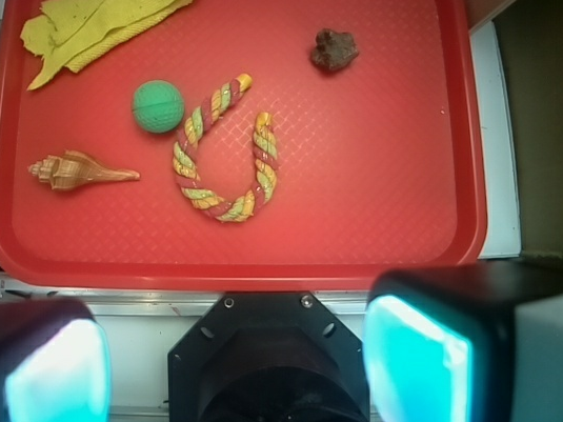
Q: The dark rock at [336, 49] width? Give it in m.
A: 0.031 m.
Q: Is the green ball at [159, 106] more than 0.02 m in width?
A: Yes.
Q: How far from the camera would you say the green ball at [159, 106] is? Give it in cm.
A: 25.0 cm.
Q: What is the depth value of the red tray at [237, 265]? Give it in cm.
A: 27.0 cm.
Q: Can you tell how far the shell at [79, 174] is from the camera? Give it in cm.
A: 26.0 cm.
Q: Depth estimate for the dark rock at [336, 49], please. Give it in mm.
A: 264 mm.
